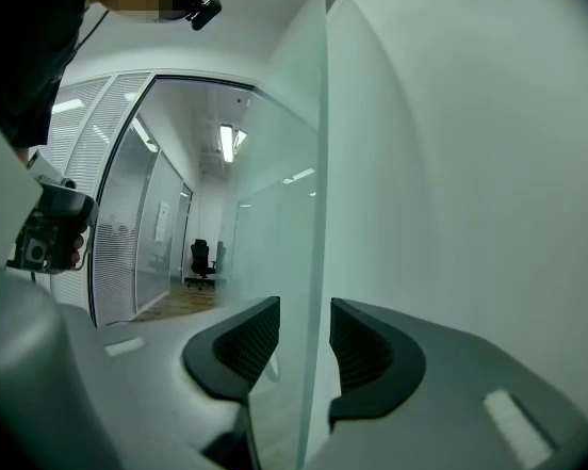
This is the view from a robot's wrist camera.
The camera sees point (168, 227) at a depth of 8.1 feet.
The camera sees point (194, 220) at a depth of 12.3 feet.
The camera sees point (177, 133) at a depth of 6.5 feet.
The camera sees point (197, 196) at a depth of 12.5 feet.
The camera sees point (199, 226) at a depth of 12.6 feet.
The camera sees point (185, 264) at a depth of 11.6 feet.
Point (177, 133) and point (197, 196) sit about 6.6 feet from each other.
